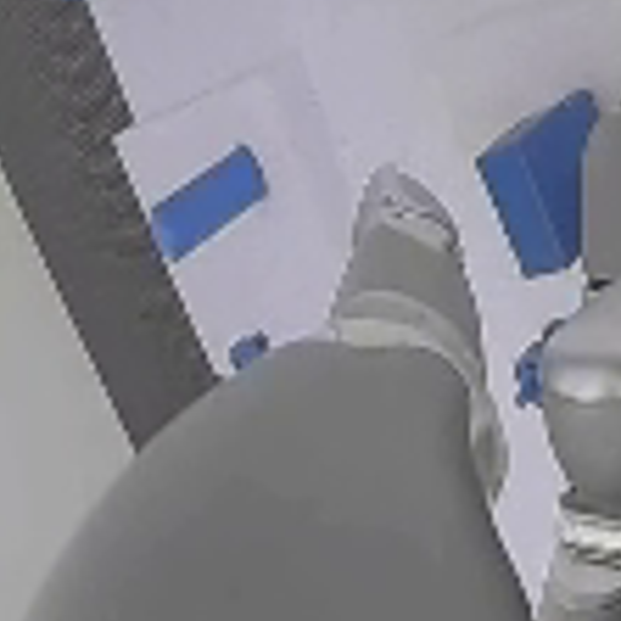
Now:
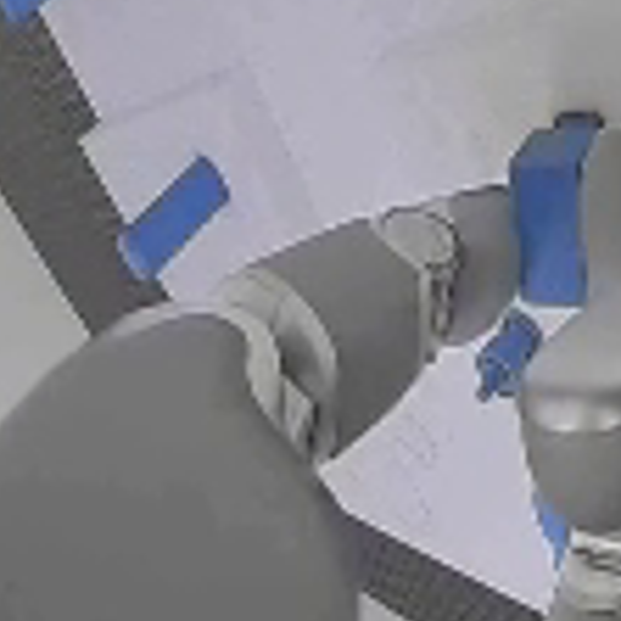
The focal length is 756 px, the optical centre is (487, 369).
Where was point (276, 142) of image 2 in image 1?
[321, 126]
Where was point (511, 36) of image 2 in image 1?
[589, 0]
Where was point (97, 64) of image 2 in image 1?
[141, 59]
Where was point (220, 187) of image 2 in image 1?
[258, 178]
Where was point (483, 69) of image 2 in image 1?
[556, 38]
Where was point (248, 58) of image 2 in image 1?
[304, 39]
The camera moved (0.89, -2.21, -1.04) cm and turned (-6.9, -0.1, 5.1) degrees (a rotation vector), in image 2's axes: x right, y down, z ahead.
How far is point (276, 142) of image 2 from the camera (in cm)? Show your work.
Match in image 1: (321, 126)
Lens distortion: too large to triangulate
Depth ≈ 21.4 cm
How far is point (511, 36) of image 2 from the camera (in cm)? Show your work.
Match in image 1: (589, 0)
Lens distortion: too large to triangulate
Depth ≈ 13.6 cm
